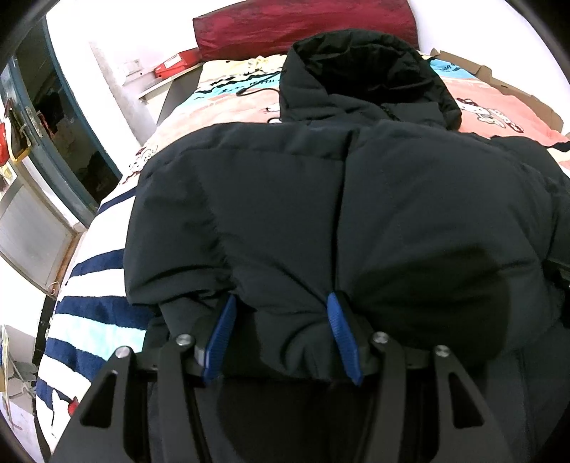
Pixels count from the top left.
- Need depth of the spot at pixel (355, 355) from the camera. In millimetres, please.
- 68 mm from the camera.
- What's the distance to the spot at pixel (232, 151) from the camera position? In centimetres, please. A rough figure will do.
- It's 12 cm away.
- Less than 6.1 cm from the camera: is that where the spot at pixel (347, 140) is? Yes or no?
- no
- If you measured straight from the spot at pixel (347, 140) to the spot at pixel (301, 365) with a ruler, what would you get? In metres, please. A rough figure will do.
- 0.13 m
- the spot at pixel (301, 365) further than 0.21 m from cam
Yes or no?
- no
